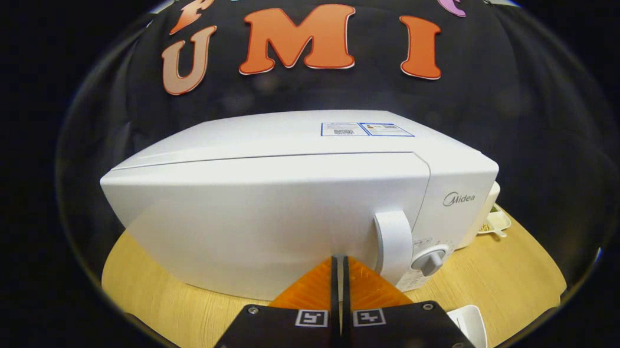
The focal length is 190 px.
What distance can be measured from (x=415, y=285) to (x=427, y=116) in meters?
0.562

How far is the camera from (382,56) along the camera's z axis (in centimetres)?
43.3

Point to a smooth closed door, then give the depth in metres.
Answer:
(259, 219), 0.125 metres

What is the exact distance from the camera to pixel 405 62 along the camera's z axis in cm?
43.3

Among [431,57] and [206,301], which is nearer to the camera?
[206,301]

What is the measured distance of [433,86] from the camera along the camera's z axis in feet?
1.509

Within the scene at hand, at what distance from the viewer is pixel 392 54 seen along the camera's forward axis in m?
0.424

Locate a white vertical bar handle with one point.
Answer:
(394,246)

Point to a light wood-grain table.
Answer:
(147, 298)

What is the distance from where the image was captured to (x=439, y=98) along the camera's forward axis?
1.567ft

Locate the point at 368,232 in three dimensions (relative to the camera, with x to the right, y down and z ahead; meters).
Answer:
(0.040, 0.048, 0.126)

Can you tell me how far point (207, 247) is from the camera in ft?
0.492

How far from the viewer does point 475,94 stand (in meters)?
0.439

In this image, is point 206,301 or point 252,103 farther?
point 252,103

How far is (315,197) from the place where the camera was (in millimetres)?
113

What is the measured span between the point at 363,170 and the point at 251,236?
98 mm

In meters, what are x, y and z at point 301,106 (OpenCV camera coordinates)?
(-0.029, -0.227, 0.536)

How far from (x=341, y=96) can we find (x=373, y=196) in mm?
487

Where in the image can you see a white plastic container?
[472,325]

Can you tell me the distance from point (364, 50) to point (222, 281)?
2.168ft

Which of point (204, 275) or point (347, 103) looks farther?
point (347, 103)
